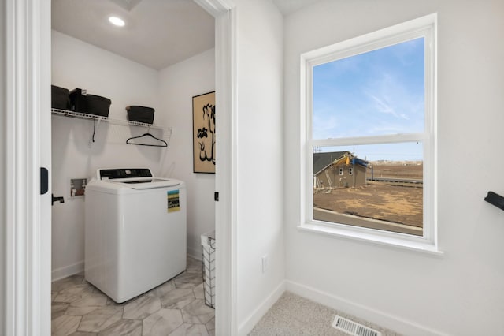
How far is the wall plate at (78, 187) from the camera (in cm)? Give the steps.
Endpoints: (78, 178), (78, 196)
Actual span ≈ 19.0 cm
Apparent span = 196 - 178 = 18 px
Focal length ≈ 220 px
Depth = focal length * actual span / apparent span = 220 * 19.0 / 18 = 232.2 cm
